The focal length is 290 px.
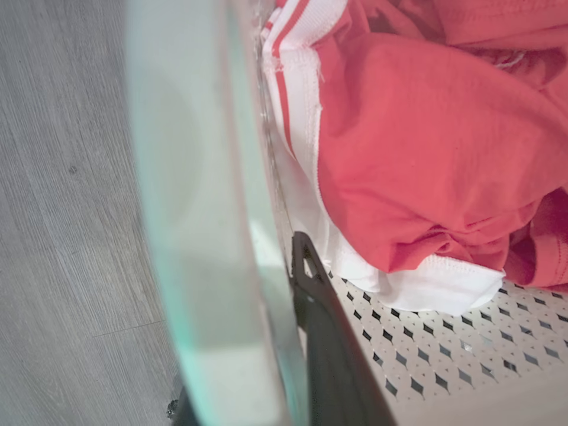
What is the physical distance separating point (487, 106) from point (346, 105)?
6.2 centimetres

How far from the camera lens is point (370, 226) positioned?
138 millimetres

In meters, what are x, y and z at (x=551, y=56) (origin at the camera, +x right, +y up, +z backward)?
(0.115, 0.068, -0.115)

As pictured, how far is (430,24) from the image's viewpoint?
0.380 ft

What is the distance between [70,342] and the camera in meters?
0.424

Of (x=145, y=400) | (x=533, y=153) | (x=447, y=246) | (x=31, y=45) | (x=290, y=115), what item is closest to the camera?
(x=290, y=115)

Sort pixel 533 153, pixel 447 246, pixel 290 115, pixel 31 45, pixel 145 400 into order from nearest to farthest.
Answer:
1. pixel 290 115
2. pixel 533 153
3. pixel 447 246
4. pixel 31 45
5. pixel 145 400

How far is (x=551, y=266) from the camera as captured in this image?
16.4 cm

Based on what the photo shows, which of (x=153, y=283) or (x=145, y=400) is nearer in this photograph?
(x=153, y=283)

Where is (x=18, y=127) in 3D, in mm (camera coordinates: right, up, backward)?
(-337, 108, -359)

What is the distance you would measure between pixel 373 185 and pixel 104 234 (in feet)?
1.279

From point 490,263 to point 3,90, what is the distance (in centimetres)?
53.9

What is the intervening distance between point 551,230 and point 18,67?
1.822 ft

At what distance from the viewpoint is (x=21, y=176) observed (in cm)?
37.0

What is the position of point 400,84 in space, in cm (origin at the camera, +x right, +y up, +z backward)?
(4.8, 5.2, -11.5)

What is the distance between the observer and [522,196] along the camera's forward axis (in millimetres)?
132

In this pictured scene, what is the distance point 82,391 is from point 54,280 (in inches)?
7.29

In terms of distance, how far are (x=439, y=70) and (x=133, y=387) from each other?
0.553 m

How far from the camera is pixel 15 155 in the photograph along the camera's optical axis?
1.197ft

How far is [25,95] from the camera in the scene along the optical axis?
0.353m

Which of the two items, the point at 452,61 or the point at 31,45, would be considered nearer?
the point at 452,61

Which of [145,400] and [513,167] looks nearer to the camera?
[513,167]

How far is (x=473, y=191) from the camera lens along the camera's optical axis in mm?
135
